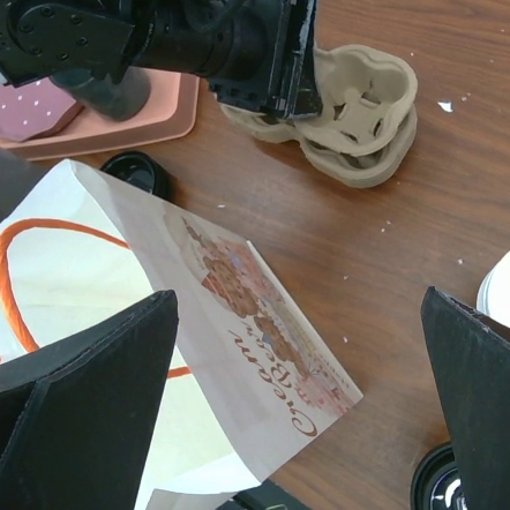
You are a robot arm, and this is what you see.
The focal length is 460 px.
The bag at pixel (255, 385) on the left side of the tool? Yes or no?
Yes.

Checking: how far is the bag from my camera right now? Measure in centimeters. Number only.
26.8

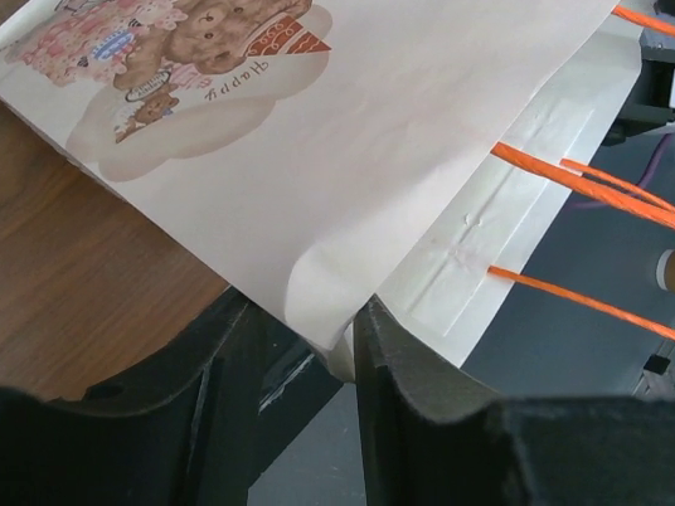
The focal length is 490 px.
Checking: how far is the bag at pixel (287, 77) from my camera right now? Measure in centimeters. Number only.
15.9

